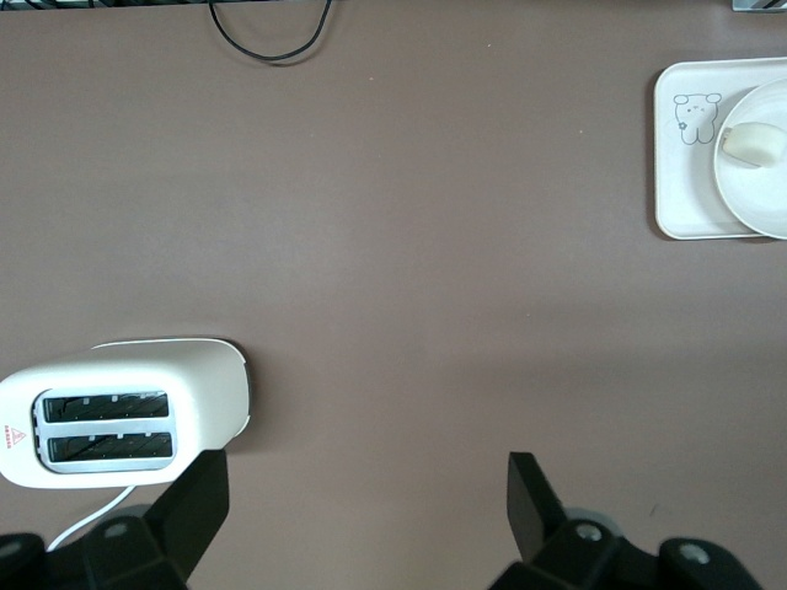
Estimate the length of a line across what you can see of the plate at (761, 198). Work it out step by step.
Real size ≈ 17.1 cm
Edges: (750, 91), (750, 228)
Apparent size = 228 - 91 = 137 px
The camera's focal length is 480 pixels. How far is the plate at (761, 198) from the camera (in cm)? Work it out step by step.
Depth = focal length · real size / apparent size = 480 · 17.1 / 137 = 59.9 cm
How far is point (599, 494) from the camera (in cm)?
63.6
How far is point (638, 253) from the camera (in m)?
0.616
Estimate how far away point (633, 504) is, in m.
0.636
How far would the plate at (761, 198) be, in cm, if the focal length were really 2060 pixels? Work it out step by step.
Depth = focal length · real size / apparent size = 2060 · 17.1 / 137 = 257.1 cm
